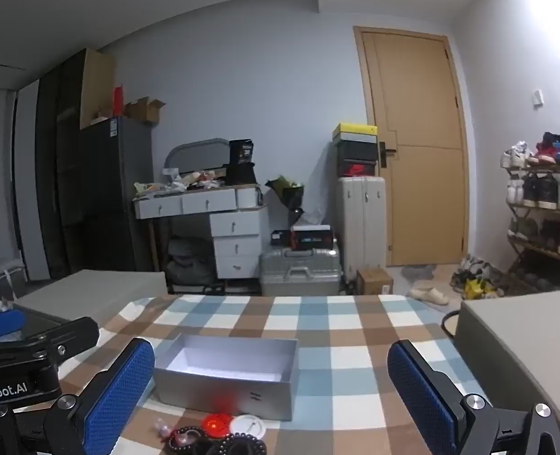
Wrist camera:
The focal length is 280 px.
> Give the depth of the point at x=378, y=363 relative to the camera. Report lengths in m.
0.38 m
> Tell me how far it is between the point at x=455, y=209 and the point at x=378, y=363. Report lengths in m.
2.23 m
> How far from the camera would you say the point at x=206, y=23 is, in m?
2.09 m
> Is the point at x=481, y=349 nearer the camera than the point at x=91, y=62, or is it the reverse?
the point at x=481, y=349
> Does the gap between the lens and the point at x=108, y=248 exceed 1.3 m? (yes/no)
yes
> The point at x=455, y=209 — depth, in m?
2.09 m
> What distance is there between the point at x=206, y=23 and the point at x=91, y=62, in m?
1.15 m
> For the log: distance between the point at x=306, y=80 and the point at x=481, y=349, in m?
2.25 m
